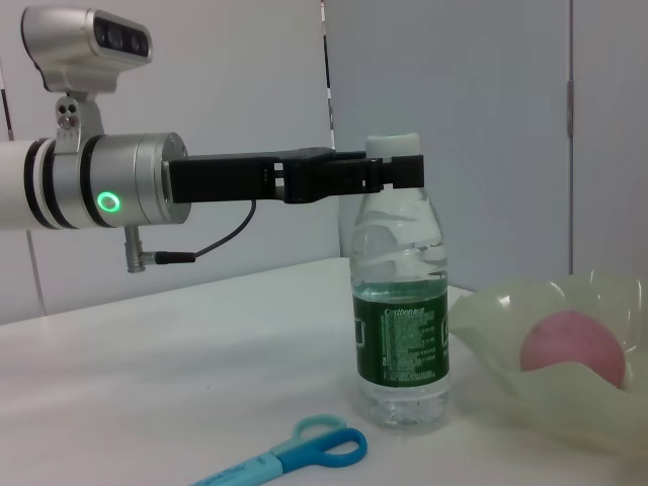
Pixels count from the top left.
Q: Actual length of the bottle, please. [mm] Number only.
A: 145
Q: I need the width of the bottle. [mm] Number only.
A: 55
Q: Camera distance of the scissors (mm)? Number only.
A: 349
Q: What's the range from the camera to the bottle (mm)? Number only.
A: 357
